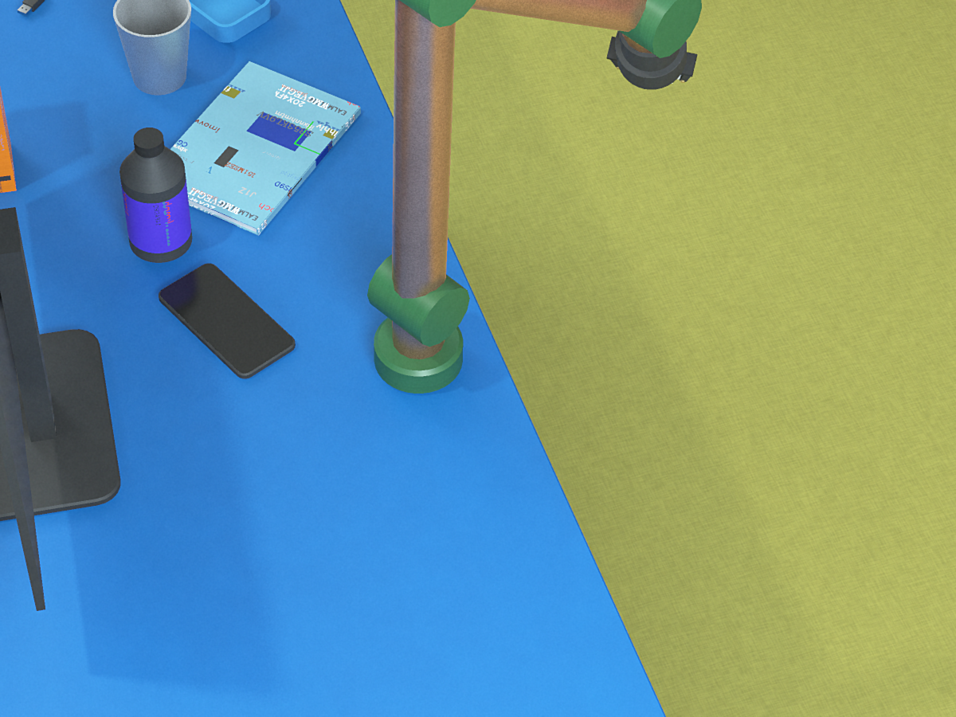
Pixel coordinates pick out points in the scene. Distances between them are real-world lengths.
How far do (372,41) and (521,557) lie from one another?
1.899 meters

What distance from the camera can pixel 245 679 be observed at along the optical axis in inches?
85.32

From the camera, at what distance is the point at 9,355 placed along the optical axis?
85.18 inches

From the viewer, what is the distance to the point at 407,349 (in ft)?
7.736

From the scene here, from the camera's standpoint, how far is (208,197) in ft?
8.317

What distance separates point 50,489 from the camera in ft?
7.502

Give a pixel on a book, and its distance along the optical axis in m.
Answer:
(259, 145), 2.585 m

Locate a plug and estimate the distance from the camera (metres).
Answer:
[29, 6], 2.724 metres

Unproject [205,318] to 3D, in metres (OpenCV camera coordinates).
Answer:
(-0.277, -0.041, 2.430)

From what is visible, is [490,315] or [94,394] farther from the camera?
[490,315]

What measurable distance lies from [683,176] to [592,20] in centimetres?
169.9

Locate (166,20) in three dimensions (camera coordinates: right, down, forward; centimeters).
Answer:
(-34.5, -37.4, 264.4)

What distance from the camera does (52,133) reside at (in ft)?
8.548

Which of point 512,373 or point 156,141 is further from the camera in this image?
point 512,373

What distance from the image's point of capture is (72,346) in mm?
2400

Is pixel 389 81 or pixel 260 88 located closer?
pixel 260 88

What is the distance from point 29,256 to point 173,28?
1.079 ft

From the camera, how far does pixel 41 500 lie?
227.8 centimetres

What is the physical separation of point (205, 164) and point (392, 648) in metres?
0.641
